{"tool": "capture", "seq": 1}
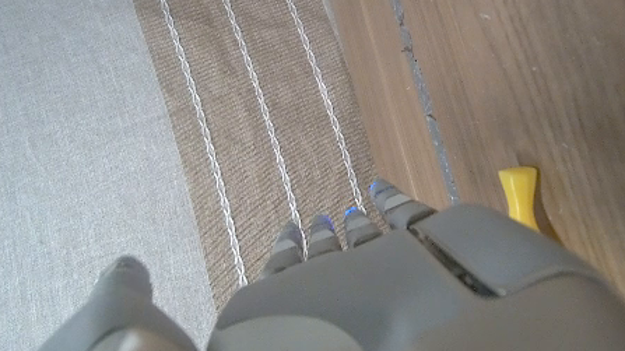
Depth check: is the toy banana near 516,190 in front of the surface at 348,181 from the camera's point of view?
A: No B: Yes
B
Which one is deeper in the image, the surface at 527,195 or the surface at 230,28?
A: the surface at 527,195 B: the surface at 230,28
B
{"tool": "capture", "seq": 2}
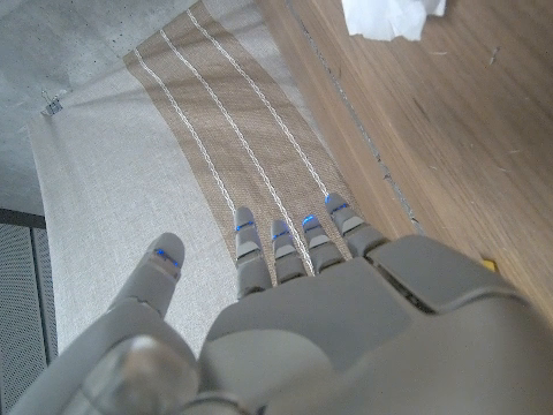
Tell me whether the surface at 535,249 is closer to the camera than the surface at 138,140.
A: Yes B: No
A
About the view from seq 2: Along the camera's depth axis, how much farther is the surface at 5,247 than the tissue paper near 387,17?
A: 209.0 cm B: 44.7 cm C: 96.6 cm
C
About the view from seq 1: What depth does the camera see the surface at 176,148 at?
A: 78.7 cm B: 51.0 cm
B
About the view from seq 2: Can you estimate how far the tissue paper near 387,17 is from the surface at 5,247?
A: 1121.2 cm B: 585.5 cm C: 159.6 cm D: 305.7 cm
C
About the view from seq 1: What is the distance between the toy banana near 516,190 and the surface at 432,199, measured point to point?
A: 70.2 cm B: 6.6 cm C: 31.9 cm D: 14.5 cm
D
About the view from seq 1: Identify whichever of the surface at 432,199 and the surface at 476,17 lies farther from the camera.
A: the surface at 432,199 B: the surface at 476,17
A
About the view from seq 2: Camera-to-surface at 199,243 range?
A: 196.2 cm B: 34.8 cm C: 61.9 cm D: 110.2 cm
C
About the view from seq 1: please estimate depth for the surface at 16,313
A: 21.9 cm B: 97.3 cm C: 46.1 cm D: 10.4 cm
C
